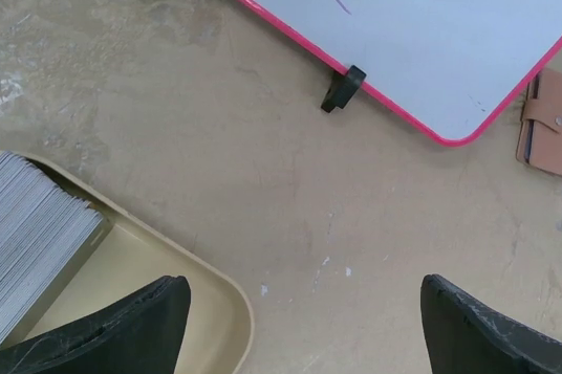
Input: Would the wallet remain out ahead of the end effector after it moves 120 mm forward? Return a boolean.
Output: True
Input: What's the approach-axis offset to the tan tray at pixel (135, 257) from the fingertips? Answer in a sentence.
Output: The tan tray lies ahead of the gripper tips, along the gripper axis, by 93 mm.
